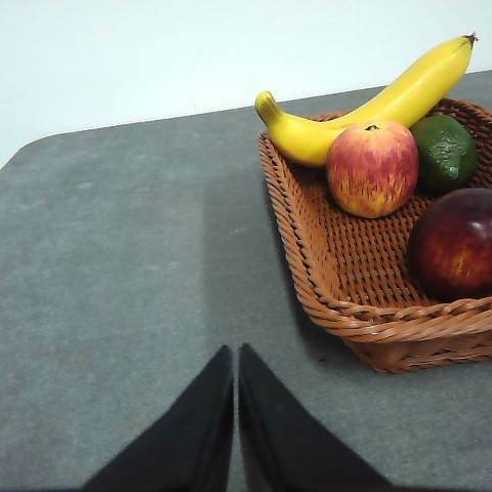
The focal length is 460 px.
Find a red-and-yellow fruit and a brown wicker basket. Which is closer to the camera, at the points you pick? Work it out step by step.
Red-and-yellow fruit: at (372, 168), depth ≈ 34.2 cm
Brown wicker basket: at (341, 308), depth ≈ 21.6 cm
Depths: 21.6 < 34.2
Answer: brown wicker basket
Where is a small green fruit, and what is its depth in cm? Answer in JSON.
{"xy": [445, 151], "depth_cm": 36.3}
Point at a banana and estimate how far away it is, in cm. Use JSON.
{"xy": [382, 98], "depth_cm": 40.9}
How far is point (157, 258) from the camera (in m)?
0.387
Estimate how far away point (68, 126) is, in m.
0.704
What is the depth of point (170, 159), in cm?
57.2
